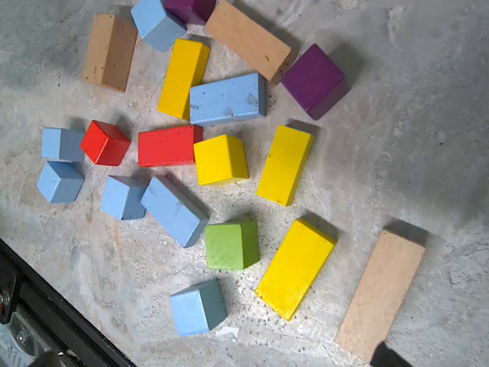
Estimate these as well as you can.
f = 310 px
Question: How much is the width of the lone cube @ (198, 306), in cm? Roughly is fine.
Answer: Around 4 cm, I'd say.

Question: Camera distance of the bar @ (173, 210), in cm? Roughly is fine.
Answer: Maybe 26 cm.

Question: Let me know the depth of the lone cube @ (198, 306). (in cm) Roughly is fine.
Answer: Roughly 24 cm.

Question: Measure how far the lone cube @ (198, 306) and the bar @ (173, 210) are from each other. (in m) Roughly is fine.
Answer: The distance is about 0.07 m.

